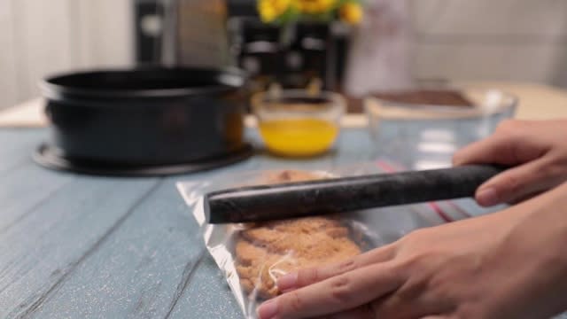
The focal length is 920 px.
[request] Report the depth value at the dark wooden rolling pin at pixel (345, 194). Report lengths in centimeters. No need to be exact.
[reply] 78 cm
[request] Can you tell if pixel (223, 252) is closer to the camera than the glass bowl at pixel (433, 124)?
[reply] yes
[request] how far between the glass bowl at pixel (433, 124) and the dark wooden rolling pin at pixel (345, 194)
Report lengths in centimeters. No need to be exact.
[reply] 28 cm
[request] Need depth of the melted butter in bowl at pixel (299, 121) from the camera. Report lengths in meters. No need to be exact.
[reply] 1.06 m
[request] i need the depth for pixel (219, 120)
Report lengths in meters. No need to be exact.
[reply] 0.98 m
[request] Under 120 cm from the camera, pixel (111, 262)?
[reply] yes
